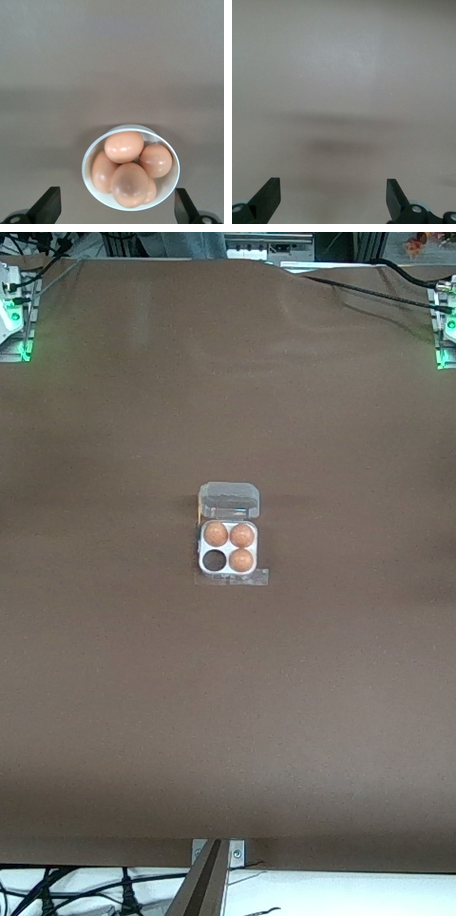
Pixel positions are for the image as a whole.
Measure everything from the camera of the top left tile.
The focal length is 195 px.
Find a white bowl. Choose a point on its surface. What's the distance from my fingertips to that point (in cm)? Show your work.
Where the fingertips would meet: at (119, 192), depth ≈ 16.4 cm
White bowl: at (164, 187), depth ≈ 25.2 cm
Forward = object depth − fingertip depth = 25.2 − 16.4 = 8.8 cm
Right of the fingertips ≈ 5.3 cm
Down from the fingertips ≈ 2.6 cm
Straight-line distance = √(forward² + right² + down²) = √(8.8² + 5.3² + 2.6²) = 10.6 cm
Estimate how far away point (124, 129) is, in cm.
23.2
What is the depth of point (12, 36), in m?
0.227
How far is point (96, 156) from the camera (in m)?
0.253
